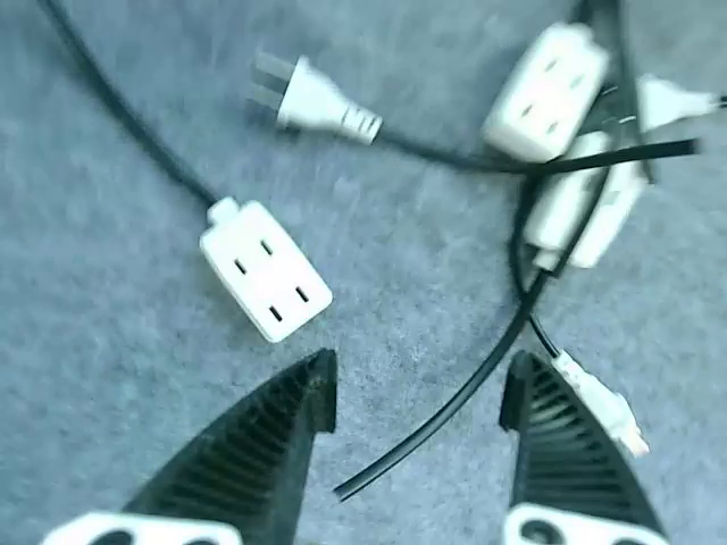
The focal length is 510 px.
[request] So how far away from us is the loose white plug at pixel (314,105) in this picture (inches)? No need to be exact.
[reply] 8
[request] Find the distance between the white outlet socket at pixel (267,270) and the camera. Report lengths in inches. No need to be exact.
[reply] 8
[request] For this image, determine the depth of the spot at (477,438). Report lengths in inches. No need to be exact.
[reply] 9
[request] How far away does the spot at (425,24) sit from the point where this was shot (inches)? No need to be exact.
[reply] 8
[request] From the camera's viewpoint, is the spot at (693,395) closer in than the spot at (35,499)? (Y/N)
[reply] N
